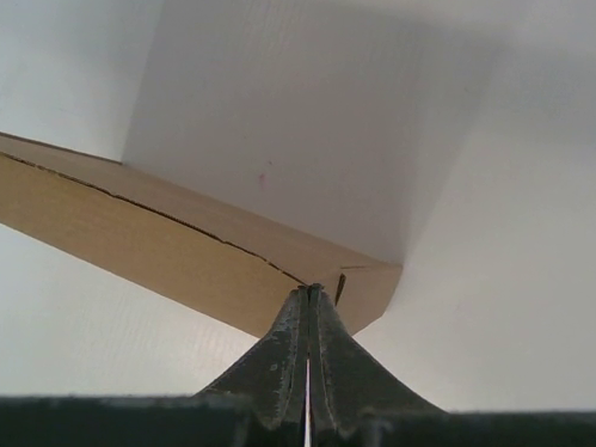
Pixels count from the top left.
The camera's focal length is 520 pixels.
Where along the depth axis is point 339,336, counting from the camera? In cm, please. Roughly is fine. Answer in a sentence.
Measured from the camera, point 339,336 is 10 centimetres away.
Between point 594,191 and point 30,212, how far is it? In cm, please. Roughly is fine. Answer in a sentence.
distance from point 30,212 to point 594,191 is roughly 26 centimetres
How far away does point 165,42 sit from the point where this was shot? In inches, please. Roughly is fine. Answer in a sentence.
Seen from the camera, point 165,42 lies at a depth of 13 inches.
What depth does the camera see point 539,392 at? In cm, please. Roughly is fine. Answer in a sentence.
Looking through the camera, point 539,392 is about 26 centimetres away.
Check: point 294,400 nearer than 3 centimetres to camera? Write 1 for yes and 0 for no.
0
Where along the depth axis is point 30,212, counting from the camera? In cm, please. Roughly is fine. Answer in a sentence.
Along the camera's viewing axis, point 30,212 is 20 centimetres out.
